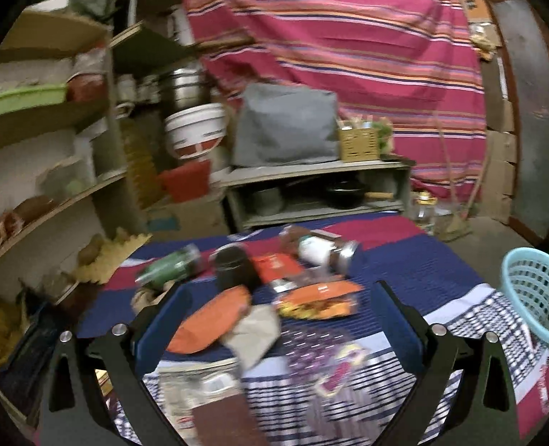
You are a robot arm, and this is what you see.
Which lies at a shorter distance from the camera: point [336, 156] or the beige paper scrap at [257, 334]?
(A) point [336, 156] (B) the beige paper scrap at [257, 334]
B
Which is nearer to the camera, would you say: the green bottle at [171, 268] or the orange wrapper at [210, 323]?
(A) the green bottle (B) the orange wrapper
B
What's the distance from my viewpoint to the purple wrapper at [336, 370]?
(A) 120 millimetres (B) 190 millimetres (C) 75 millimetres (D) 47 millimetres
B
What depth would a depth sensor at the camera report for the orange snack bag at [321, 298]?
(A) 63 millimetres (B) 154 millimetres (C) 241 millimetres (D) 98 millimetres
C
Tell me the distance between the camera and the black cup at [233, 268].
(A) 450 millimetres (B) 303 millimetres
B
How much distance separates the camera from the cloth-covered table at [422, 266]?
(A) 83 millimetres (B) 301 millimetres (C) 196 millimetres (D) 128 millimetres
B
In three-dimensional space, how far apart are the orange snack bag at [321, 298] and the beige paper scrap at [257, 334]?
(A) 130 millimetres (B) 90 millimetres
B
